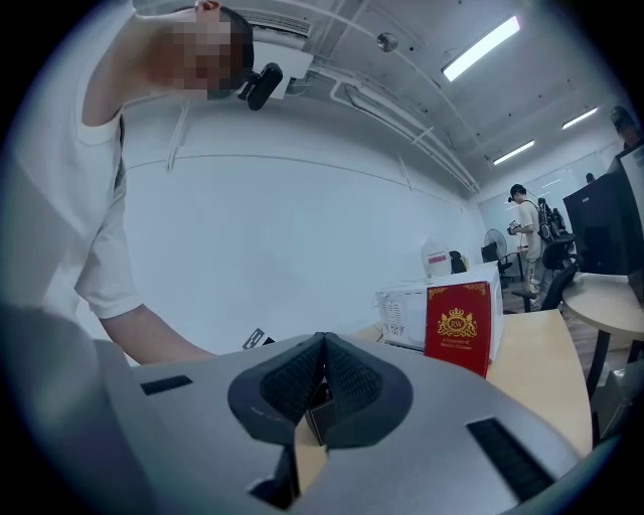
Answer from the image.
Which one is closer to the lens, the surface at (417, 313) or the surface at (221, 171), in this image? Reply in plain English.
The surface at (417, 313), it seems.

For this image, determine the depth of the surface at (327, 124). Reply in plain English.
It's roughly 1503 millimetres from the lens.

What's the depth to the surface at (246, 131)? Reply in plain English.
Around 1024 millimetres.

Need to know the nearer one: the surface at (458, 243) or the surface at (257, 192). Reply in plain English.
The surface at (257, 192) is nearer.

how far is it the surface at (417, 313) to the surface at (327, 124)
Reply in plain English.
Around 2115 millimetres.

distance camera the surface at (339, 307)
Reply in plain English.
The depth is 1034 millimetres.

